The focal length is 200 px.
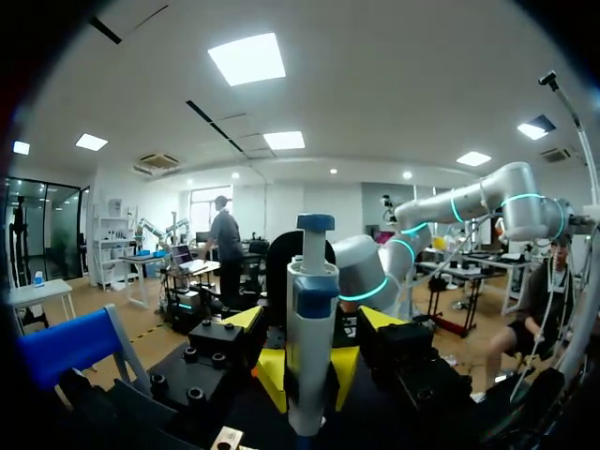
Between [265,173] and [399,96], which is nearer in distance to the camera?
[399,96]

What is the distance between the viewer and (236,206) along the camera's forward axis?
5282 mm

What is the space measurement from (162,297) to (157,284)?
4.525ft

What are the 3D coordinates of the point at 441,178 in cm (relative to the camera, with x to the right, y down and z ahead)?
(339.4, -144.8, 418.9)

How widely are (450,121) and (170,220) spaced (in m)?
6.771

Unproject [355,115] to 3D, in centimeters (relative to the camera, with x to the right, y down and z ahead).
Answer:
(60.2, -155.0, 221.6)

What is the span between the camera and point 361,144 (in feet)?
10.329

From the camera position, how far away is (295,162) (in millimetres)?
3865

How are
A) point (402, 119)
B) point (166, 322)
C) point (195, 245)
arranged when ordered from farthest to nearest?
point (195, 245) > point (402, 119) > point (166, 322)

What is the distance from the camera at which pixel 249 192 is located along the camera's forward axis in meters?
5.284

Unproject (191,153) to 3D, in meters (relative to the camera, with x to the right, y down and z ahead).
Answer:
(-2.198, -1.519, 3.020)

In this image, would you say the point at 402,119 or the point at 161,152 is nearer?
the point at 402,119

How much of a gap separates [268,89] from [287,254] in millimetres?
2192

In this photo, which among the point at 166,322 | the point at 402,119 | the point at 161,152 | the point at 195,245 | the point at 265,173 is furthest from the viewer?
the point at 195,245

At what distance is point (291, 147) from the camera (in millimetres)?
3210

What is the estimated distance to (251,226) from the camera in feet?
17.256

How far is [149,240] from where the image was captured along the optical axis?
11.285 ft

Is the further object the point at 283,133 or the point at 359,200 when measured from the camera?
the point at 359,200

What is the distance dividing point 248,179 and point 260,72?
374.2 cm

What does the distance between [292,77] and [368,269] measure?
2003 mm

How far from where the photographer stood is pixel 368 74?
1.392 m

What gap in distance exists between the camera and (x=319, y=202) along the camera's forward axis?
528.7 cm

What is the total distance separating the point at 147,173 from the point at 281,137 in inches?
128.75
